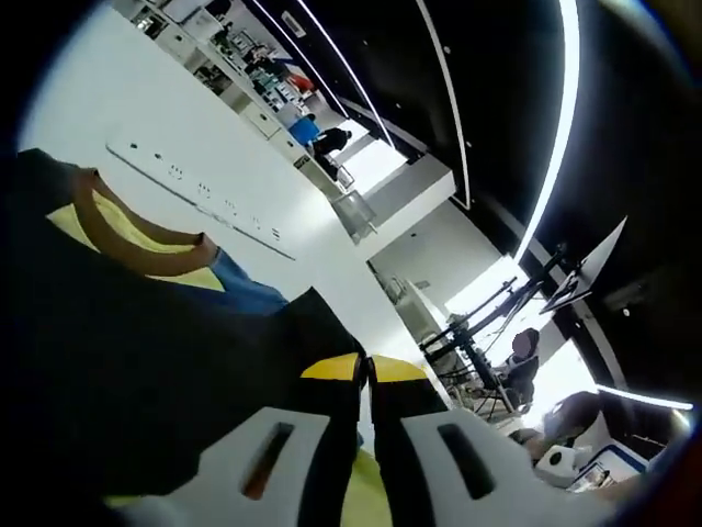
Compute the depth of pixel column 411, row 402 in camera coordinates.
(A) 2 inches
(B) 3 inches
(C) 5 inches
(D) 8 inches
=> (B)
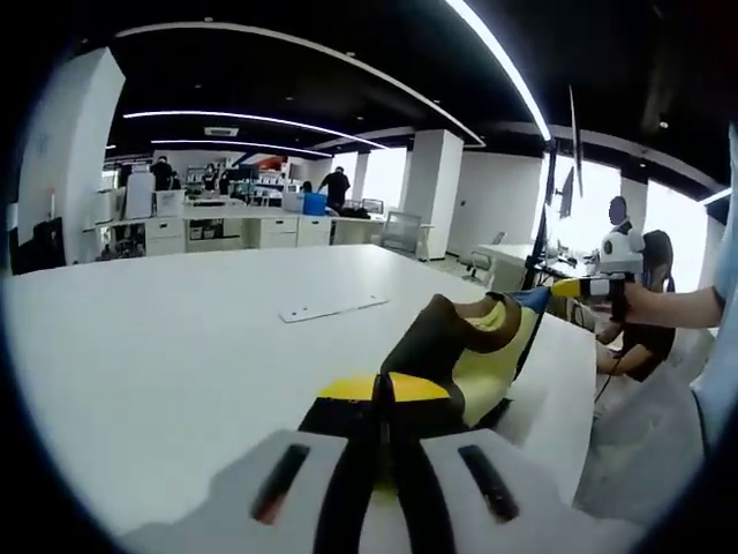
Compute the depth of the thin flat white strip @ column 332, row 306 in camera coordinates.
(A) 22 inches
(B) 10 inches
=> (A)
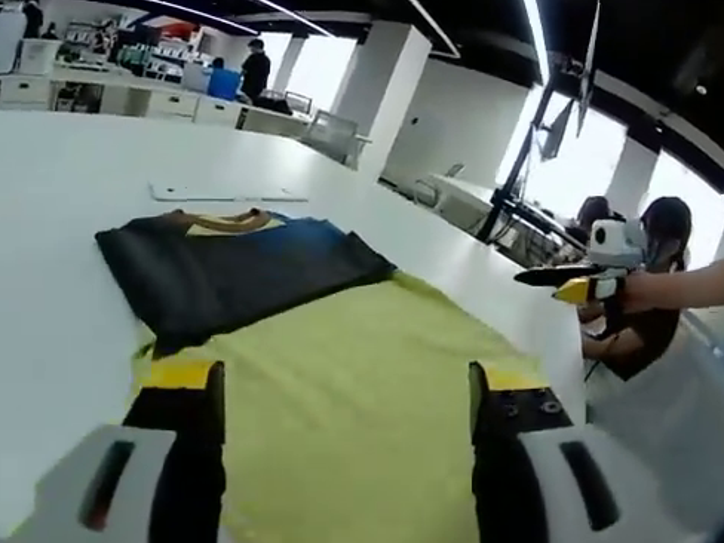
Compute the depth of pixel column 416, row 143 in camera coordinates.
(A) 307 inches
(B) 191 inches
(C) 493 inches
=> (B)
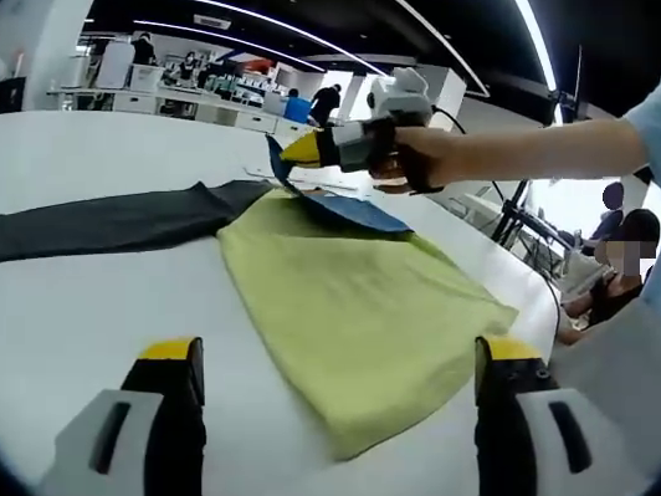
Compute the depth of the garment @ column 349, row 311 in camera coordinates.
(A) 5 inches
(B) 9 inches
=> (B)
